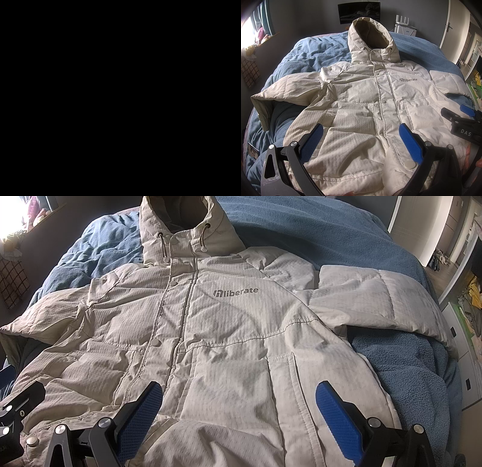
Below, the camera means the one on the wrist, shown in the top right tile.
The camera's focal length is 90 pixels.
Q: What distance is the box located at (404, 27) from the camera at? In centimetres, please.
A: 111.8 centimetres from the camera.
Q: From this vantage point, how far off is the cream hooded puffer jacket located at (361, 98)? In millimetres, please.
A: The depth is 318 millimetres.
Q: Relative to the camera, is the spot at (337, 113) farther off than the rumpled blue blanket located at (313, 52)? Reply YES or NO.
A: NO
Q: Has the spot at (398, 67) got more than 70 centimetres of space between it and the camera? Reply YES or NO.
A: NO
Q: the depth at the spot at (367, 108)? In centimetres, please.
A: Estimated at 29.6 centimetres.
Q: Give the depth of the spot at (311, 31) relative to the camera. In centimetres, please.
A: The spot at (311, 31) sits about 135.8 centimetres away.
